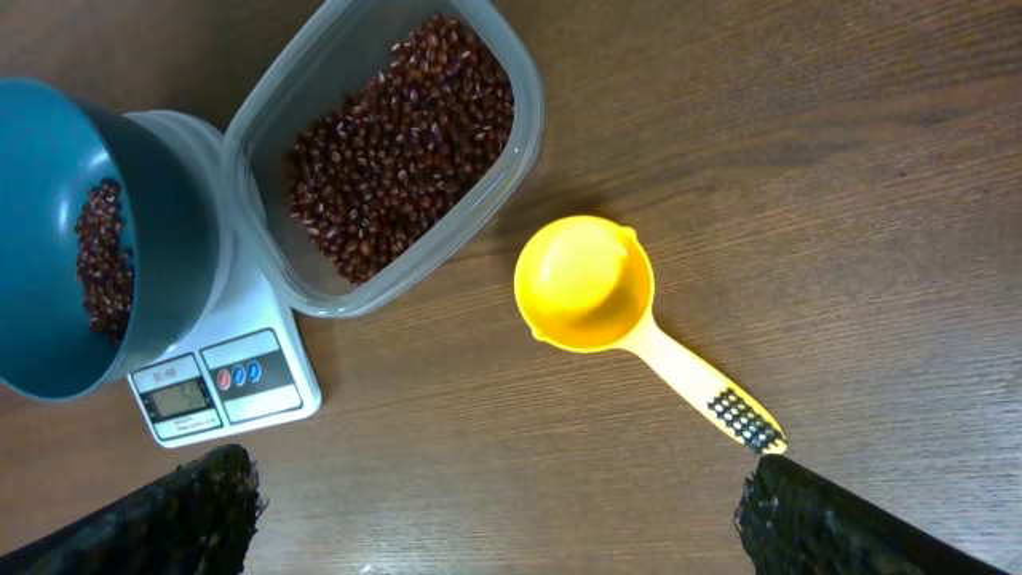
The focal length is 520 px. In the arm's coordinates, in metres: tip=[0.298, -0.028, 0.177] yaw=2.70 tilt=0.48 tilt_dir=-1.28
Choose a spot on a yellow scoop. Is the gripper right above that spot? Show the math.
Yellow scoop: pixel (583, 270)
Where the gripper would land: (618, 339)
Offset right in the image ~ -0.019 m
Offset up in the image ~ 0.032 m
Image right, in the arm's axes = (cos(yaw), sin(yaw)) = (cos(2.70), sin(2.70)) = (-0.904, 0.427)
Image up, in the arm's axes = (-sin(yaw), cos(yaw)) = (-0.427, -0.904)
Move = offset right * image right + offset up * image up = -0.019 * (-0.904, 0.427) + 0.032 * (-0.427, -0.904) = (0.004, -0.037) m
Target = tip + move = (0.298, -0.028) + (0.004, -0.037) = (0.302, -0.065) m
Length of the move = sqrt(0.004**2 + (-0.037)**2) = 0.037 m
Lined up (within 0.02 m)? 0.037 >= 0.02, so no
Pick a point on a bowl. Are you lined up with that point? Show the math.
Bowl: pixel (72, 144)
Where the gripper would land: (618, 339)
Offset right in the image ~ -0.327 m
Offset up in the image ~ 0.102 m
Image right, in the arm's axes = (cos(yaw), sin(yaw)) = (cos(2.70), sin(2.70)) = (-0.904, 0.427)
Image up, in the arm's axes = (-sin(yaw), cos(yaw)) = (-0.427, -0.904)
Move = offset right * image right + offset up * image up = -0.327 * (-0.904, 0.427) + 0.102 * (-0.427, -0.904) = (0.252, -0.232) m
Target = tip + move = (0.298, -0.028) + (0.252, -0.232) = (0.550, -0.260) m
Length of the move = sqrt(0.252**2 + (-0.232)**2) = 0.343 m
Lined up (within 0.02 m)? 0.343 >= 0.02, so no
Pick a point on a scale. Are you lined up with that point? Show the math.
Scale: pixel (229, 384)
Where the gripper would land: (618, 339)
Offset right in the image ~ -0.256 m
Offset up in the image ~ -0.050 m
Image right, in the arm's axes = (cos(yaw), sin(yaw)) = (cos(2.70), sin(2.70)) = (-0.904, 0.427)
Image up, in the arm's axes = (-sin(yaw), cos(yaw)) = (-0.427, -0.904)
Move = offset right * image right + offset up * image up = -0.256 * (-0.904, 0.427) + (-0.050) * (-0.427, -0.904) = (0.253, -0.064) m
Target = tip + move = (0.298, -0.028) + (0.253, -0.064) = (0.551, -0.092) m
Length of the move = sqrt(0.253**2 + (-0.064)**2) = 0.261 m
Lined up (within 0.02 m)? 0.261 >= 0.02, so no
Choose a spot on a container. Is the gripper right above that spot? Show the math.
Container: pixel (336, 55)
Where the gripper would land: (618, 339)
Offset right in the image ~ -0.131 m
Offset up in the image ~ 0.133 m
Image right, in the arm's axes = (cos(yaw), sin(yaw)) = (cos(2.70), sin(2.70)) = (-0.904, 0.427)
Image up, in the arm's axes = (-sin(yaw), cos(yaw)) = (-0.427, -0.904)
Move = offset right * image right + offset up * image up = -0.131 * (-0.904, 0.427) + 0.133 * (-0.427, -0.904) = (0.062, -0.176) m
Target = tip + move = (0.298, -0.028) + (0.062, -0.176) = (0.360, -0.204) m
Length of the move = sqrt(0.062**2 + (-0.176)**2) = 0.187 m
Lined up (within 0.02 m)? 0.187 >= 0.02, so no
